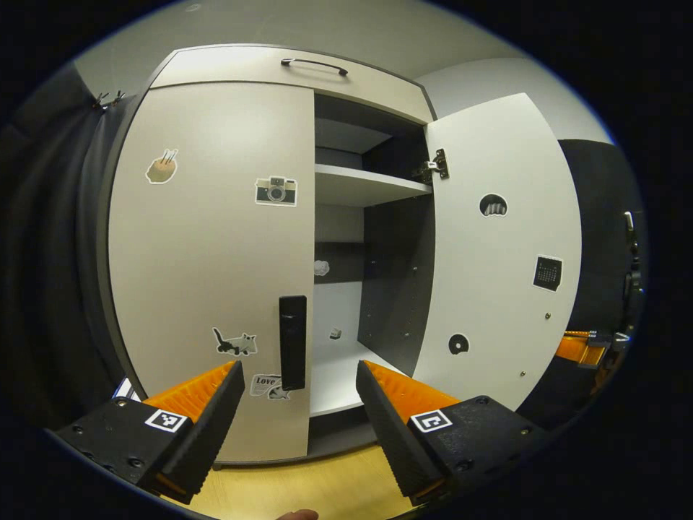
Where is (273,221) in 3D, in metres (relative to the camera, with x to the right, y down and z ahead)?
(-0.080, -0.049, 0.243)

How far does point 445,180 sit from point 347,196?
0.675ft

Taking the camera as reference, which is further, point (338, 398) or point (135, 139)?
point (338, 398)

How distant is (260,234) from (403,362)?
0.432m

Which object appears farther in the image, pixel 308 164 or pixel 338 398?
pixel 338 398

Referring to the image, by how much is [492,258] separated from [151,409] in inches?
15.36

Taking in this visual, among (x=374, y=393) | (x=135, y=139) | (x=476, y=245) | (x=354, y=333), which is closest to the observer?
(x=374, y=393)

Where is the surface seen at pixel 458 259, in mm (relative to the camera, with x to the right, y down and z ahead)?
(187, -1, 353)

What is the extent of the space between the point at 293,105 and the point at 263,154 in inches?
4.12

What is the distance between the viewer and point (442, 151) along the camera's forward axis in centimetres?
35.3

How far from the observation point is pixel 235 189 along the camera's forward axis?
220mm

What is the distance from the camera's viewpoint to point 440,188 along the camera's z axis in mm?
377

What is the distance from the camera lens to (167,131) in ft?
0.552

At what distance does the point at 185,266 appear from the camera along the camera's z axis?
200 mm

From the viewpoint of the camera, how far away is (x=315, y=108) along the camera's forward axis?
12.70 inches

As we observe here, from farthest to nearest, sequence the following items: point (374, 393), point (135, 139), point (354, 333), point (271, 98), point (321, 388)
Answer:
point (354, 333)
point (321, 388)
point (271, 98)
point (135, 139)
point (374, 393)

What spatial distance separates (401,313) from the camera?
488mm

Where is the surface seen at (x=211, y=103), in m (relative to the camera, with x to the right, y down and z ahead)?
(-0.155, -0.230, 0.189)

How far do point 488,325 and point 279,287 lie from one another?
0.309 metres

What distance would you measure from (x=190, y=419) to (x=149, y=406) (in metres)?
0.021

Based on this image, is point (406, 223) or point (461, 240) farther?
point (406, 223)

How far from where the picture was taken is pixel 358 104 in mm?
316

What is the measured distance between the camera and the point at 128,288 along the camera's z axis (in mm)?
165
